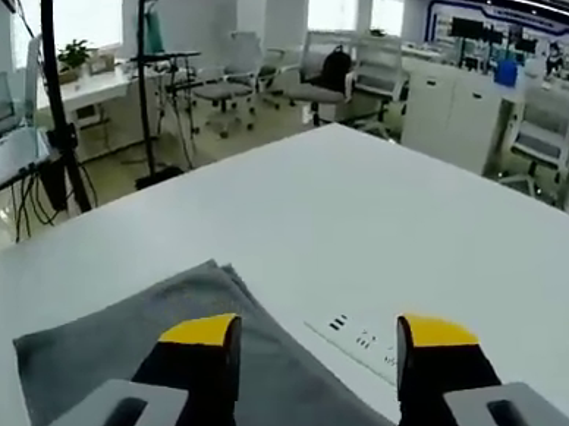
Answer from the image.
Q: How far does the camera sit from the point at (141, 100)?
A: 1.59 metres
Q: depth of the point at (257, 397)
A: 0.29 metres
Q: Based on this photo, what's the distance between the point at (484, 158) and the point at (412, 81)?
A: 0.88 metres
Q: Distance of the point at (294, 407) from the lens?
A: 0.28 metres
Q: From the camera's point of view, which is nearer: the point at (484, 158) or the point at (62, 44)?
A: The point at (484, 158)
Q: in the picture how much farther away the point at (316, 73) is than the point at (412, 81)
A: 0.35 metres
